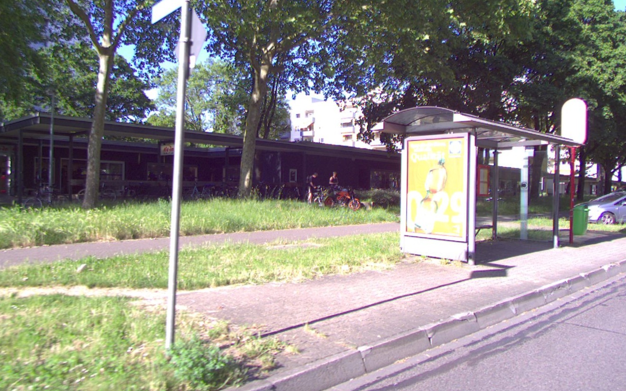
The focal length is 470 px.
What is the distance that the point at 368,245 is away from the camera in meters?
9.20

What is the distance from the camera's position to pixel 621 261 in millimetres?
9745

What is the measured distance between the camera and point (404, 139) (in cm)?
938

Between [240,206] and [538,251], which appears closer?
[538,251]

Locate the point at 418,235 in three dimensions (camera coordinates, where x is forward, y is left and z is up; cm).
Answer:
(923, -201, -73)

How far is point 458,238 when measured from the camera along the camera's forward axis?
8.64 m

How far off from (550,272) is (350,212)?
8.62 meters

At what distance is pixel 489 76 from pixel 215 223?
60.2 ft

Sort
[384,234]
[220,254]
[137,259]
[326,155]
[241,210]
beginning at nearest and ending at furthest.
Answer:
[137,259] → [220,254] → [384,234] → [241,210] → [326,155]

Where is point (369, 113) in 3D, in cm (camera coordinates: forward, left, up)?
(2880, -339, 481)

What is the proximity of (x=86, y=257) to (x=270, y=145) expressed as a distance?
2178 centimetres

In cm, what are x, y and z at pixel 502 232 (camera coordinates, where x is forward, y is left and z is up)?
(1292, -500, -93)

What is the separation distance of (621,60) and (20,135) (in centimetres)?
3344

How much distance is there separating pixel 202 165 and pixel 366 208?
22.9 m

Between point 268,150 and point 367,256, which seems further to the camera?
point 268,150

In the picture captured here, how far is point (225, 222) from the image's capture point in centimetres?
1204

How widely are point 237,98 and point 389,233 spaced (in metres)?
22.2

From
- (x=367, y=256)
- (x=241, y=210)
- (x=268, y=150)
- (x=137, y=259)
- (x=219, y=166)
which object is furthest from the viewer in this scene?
(x=219, y=166)

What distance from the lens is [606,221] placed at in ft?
61.4

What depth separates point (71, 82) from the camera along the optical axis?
5467cm

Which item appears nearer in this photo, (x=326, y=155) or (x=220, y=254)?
(x=220, y=254)

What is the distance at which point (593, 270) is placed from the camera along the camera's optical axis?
854 centimetres

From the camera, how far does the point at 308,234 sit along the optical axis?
1116 cm
